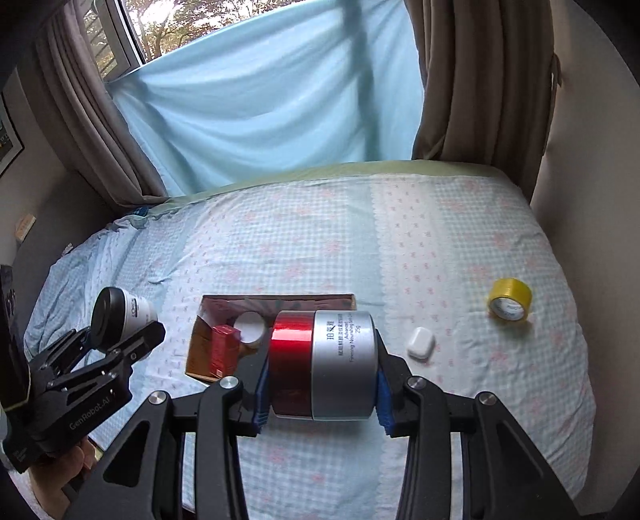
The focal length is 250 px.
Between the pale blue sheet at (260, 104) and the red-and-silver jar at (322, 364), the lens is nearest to the red-and-silver jar.
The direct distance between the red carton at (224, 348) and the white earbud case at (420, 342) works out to 36.2 cm.
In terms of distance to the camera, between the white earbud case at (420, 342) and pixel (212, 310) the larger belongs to pixel (212, 310).
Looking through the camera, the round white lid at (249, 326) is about 46.8 cm away.
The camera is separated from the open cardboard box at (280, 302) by 43.9 cm.
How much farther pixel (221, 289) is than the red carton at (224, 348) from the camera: 16.7 cm.
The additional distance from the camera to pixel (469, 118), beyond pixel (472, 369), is 16.6 cm.
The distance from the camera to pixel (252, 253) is 62.8 cm.
